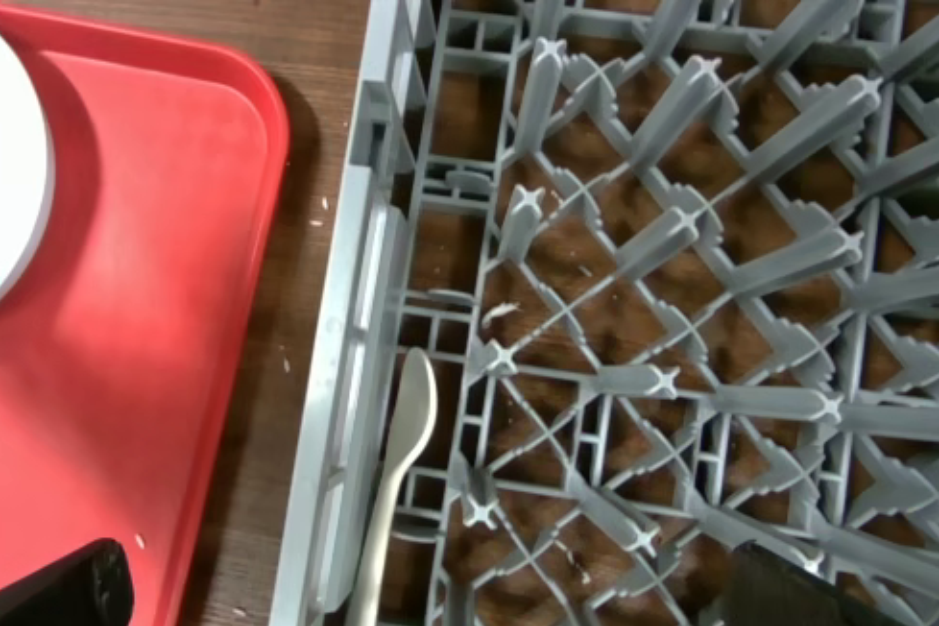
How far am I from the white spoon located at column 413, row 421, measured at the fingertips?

That's about 17.5 cm.

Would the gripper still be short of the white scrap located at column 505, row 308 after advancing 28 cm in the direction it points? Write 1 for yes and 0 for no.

0

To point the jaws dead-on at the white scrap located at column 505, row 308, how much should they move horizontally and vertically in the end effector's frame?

The in-plane displacement from the gripper axis to the white scrap located at column 505, row 308 amounts to 3.6 cm to the right and 3.6 cm down.

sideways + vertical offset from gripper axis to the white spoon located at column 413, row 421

It's 0.6 cm to the left and 7.1 cm down in the gripper's frame.

